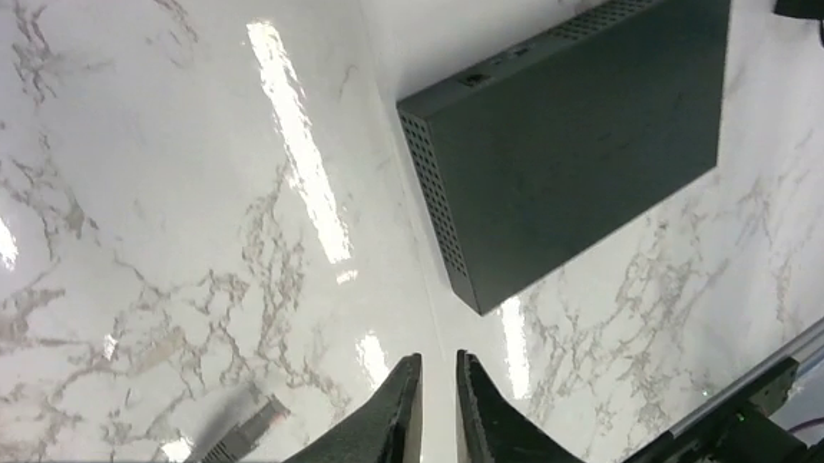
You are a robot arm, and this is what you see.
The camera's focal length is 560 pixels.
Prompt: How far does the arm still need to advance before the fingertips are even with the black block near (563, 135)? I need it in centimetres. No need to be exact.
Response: 12 cm.

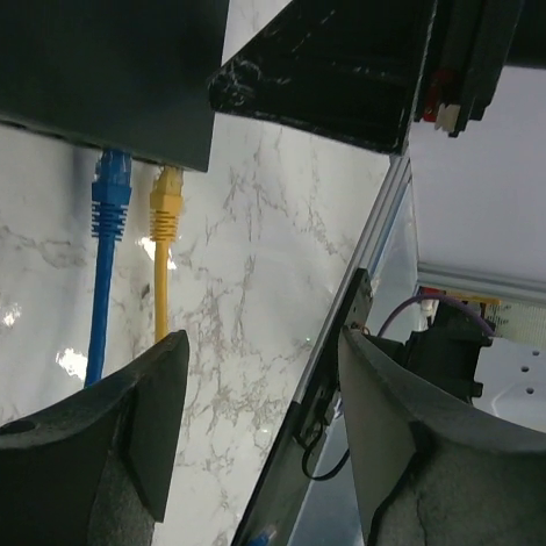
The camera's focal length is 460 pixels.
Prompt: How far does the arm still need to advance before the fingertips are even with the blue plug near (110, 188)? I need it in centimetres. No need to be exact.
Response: 6 cm.

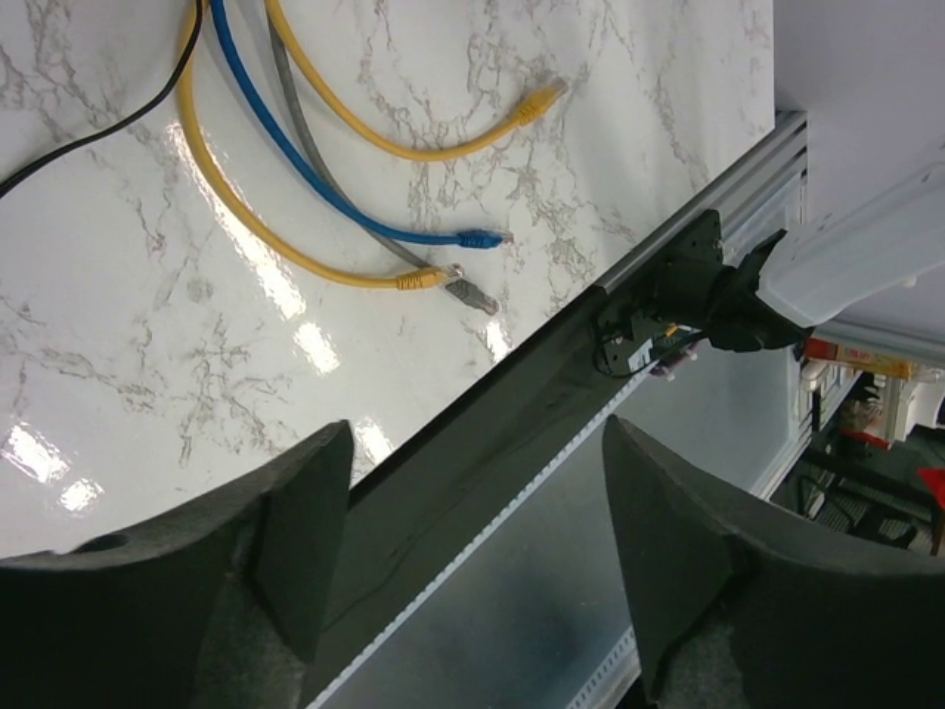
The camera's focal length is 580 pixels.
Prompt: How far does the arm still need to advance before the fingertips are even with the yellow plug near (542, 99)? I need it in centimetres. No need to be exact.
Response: 30 cm.

